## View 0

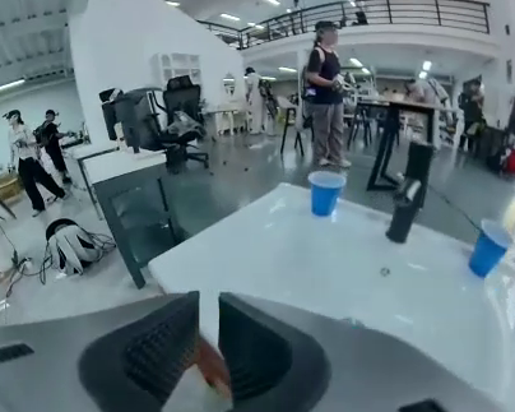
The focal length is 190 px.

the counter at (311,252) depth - 0.34 metres
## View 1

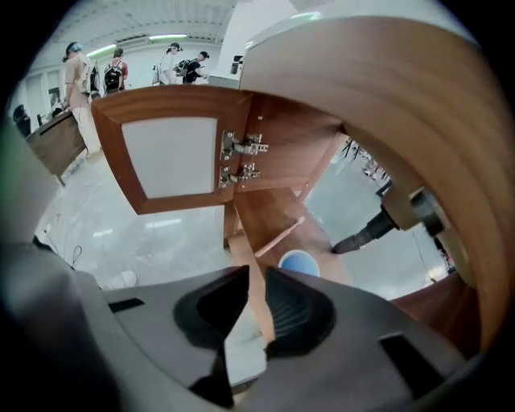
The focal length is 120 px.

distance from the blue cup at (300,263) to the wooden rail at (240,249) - 0.39 metres
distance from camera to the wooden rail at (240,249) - 0.55 metres
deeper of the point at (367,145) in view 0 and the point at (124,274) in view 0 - The point at (367,145) in view 0
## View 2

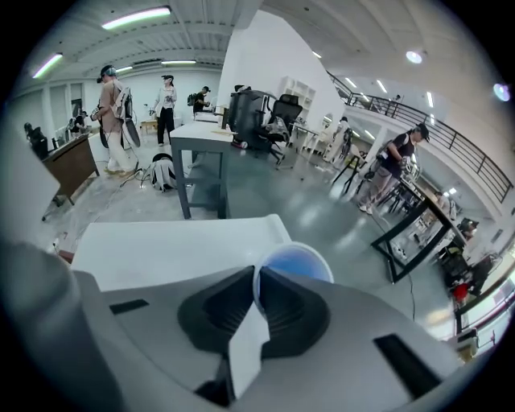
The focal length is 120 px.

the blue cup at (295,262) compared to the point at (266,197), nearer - The blue cup at (295,262)
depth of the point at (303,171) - 2.08 metres
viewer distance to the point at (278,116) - 1.86 metres
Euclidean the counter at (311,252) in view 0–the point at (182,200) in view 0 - 1.39 metres
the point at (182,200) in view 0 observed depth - 1.52 metres
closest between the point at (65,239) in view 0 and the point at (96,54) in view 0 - The point at (65,239) in view 0
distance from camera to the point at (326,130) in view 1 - 0.29 metres
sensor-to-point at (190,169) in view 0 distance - 2.22 metres
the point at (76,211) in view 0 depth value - 1.74 metres
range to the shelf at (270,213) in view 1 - 0.34 metres
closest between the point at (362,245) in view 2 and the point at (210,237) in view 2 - The point at (210,237) in view 2
